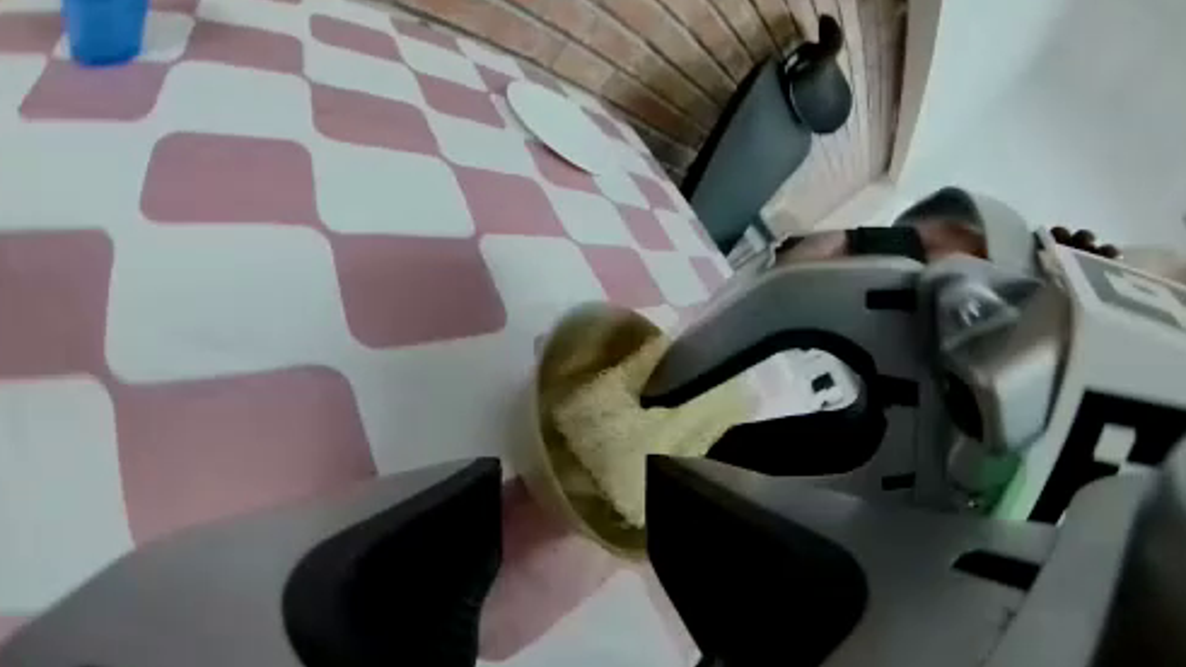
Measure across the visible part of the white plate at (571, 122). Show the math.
True size: about 16.9 cm
Edges: (510, 82), (616, 171)
Size in the image = sqrt((616 - 510)^2 + (171 - 82)^2) = 138 px
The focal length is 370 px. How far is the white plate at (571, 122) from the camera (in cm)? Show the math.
Distance = focal length * true size / size in the image = 370 * 16.9 / 138 = 45.3 cm
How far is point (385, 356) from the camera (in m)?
0.15
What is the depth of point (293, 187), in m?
0.16
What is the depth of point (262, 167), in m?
0.15
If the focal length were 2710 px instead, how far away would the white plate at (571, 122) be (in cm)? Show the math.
Distance = focal length * true size / size in the image = 2710 * 16.9 / 138 = 331.9 cm
